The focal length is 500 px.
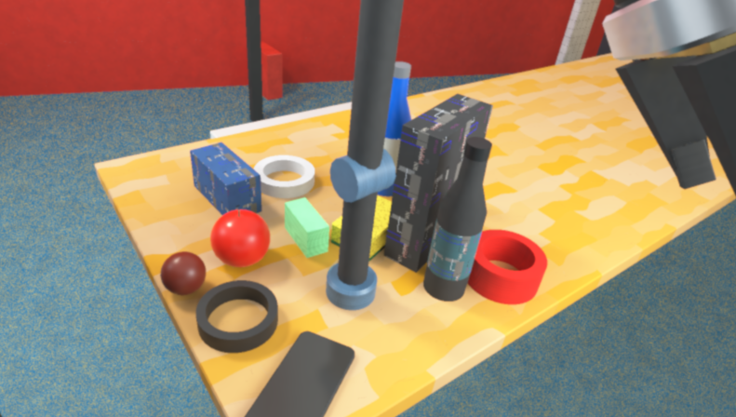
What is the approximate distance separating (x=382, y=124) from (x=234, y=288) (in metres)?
0.295

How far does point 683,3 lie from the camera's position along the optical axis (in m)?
0.229

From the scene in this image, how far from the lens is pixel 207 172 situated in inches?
31.10

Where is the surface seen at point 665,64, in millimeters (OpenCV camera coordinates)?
(194, -94, 327)

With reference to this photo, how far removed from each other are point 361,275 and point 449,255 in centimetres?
11.7

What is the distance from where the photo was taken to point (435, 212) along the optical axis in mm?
694

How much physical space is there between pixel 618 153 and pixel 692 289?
3.971 ft

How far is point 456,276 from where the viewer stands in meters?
0.663

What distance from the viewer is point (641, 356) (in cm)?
167.8

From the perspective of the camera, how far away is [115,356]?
147.9 centimetres

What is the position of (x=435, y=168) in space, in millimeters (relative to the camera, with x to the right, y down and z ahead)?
(86, -51, 629)

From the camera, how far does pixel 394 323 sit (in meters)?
0.647

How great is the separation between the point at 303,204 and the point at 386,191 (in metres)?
0.183

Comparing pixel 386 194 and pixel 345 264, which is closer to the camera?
pixel 345 264

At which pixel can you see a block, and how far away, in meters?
[306, 227], 0.713 meters

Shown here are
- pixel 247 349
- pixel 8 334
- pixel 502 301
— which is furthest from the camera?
pixel 8 334

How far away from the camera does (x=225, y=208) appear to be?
77.8cm

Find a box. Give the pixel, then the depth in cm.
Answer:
(225, 179), 75.7 cm

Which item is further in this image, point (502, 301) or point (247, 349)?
point (502, 301)

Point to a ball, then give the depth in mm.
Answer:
[182, 273], 618 mm
